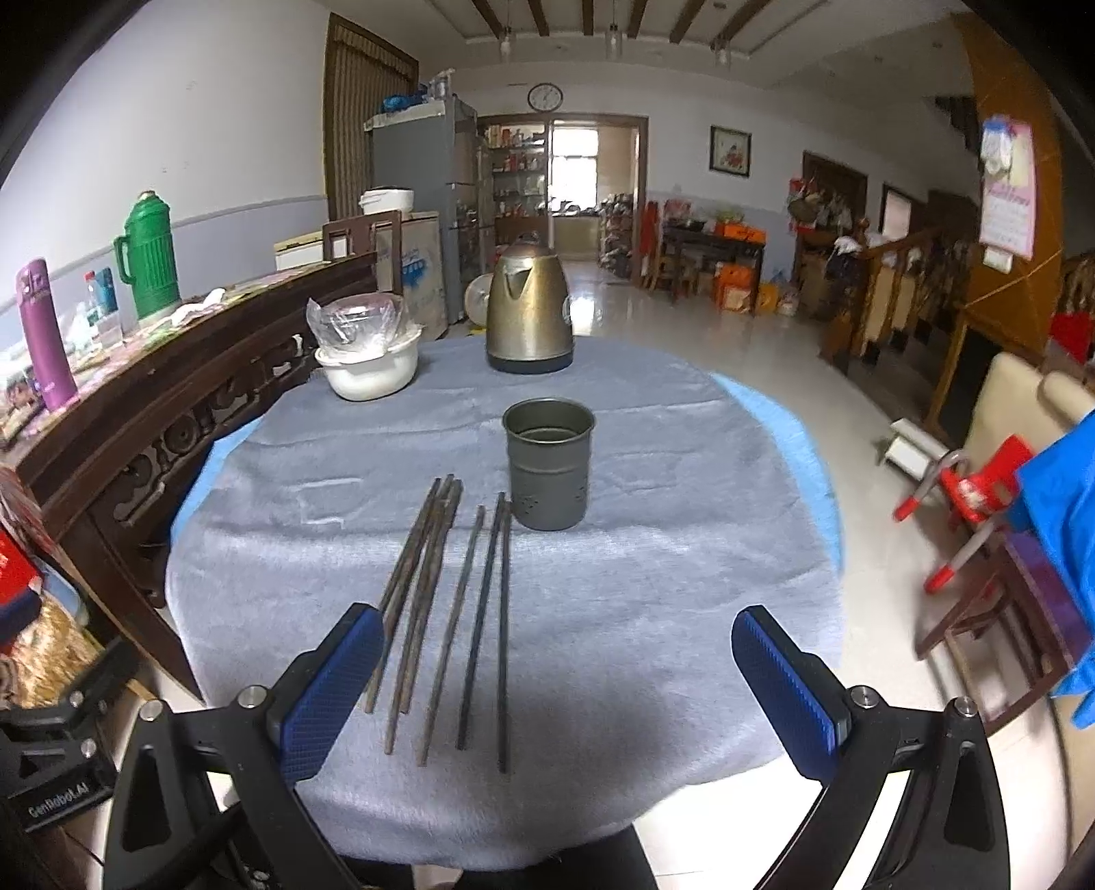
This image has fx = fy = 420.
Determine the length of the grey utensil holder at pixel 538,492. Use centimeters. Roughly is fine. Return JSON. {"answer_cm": 12}
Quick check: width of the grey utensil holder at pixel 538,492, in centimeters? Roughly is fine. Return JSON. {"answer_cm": 7}
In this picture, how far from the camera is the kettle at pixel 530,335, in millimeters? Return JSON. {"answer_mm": 653}
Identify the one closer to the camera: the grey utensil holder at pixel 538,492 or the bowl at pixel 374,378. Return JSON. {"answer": "grey utensil holder"}
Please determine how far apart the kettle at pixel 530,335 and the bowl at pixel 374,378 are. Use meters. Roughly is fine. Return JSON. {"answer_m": 0.26}
